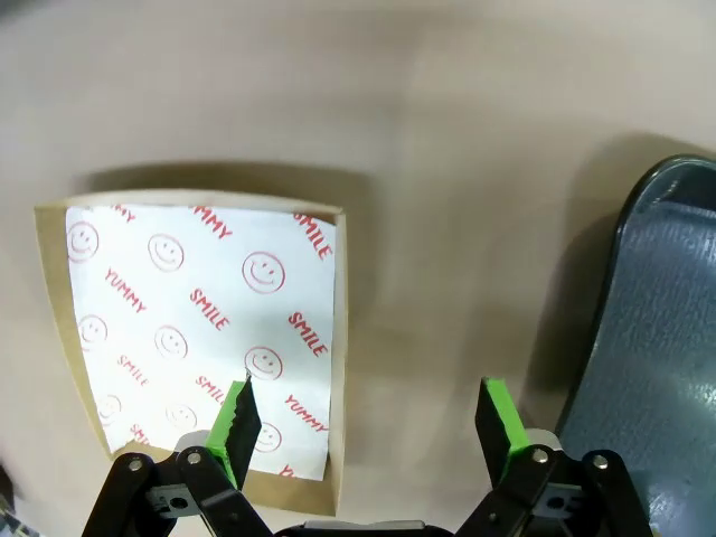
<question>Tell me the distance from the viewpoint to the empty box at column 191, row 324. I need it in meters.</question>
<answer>The camera is 0.162 metres from the empty box at column 191, row 324.</answer>
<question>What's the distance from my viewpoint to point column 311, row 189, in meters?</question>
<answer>Roughly 0.141 metres from the viewpoint.</answer>
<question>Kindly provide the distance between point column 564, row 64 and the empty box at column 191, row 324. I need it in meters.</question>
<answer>It comes to 0.176 metres.</answer>
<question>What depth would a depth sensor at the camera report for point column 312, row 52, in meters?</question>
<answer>The camera is 0.121 metres from point column 312, row 52.</answer>
